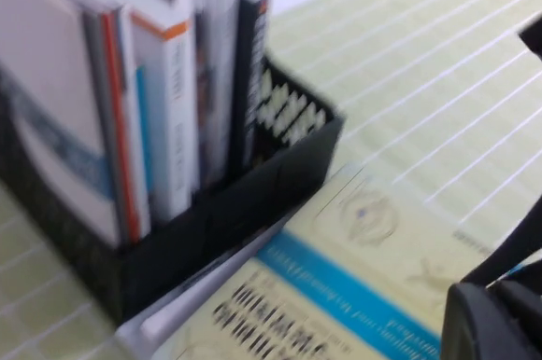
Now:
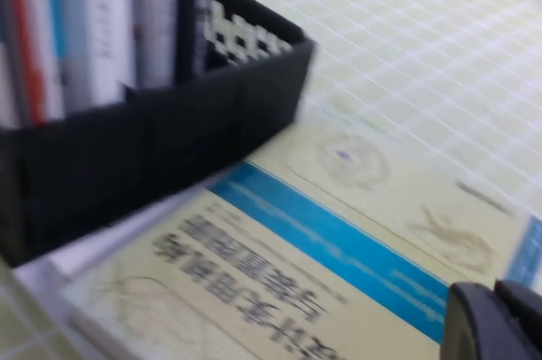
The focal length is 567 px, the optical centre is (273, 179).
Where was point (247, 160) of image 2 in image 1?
[283, 228]
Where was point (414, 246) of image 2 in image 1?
[410, 297]
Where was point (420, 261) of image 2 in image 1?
[413, 311]
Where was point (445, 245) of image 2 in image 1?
[436, 294]
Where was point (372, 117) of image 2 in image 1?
[399, 146]
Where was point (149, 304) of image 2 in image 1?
out of view
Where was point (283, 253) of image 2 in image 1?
[306, 312]
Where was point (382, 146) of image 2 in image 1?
[394, 199]
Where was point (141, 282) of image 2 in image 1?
[205, 343]
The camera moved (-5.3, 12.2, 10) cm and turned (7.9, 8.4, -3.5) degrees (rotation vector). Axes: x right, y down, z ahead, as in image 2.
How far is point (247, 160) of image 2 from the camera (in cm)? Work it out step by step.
Match in image 1: (283, 228)
Lens distortion: small
With the camera's turn undone = (283, 228) rotated by (-7.9, -8.4, 3.5) degrees = (193, 307)
Disparity in y = 307 − 160 = 147 px
Pixels from centre = 307 − 179 = 128 px
Depth = (focal length × move down − pixels from centre × move ahead) / disparity = (567 × 12.2 − 128 × 10) / 147 = (6917.4 − 1280) / 147 = 5637.4 / 147 = 38.3 cm
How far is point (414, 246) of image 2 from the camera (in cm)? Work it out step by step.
Match in image 1: (410, 297)
Lens distortion: small
With the camera's turn undone = (410, 297) rotated by (-7.9, -8.4, 3.5) degrees = (318, 384)
Disparity in y = 384 − 246 = 138 px
Pixels from centre = 384 − 179 = 205 px
Depth = (focal length × move down − pixels from centre × move ahead) / disparity = (567 × 12.2 − 205 × 10) / 138 = (6917.4 − 2050) / 138 = 4867.4 / 138 = 35.3 cm
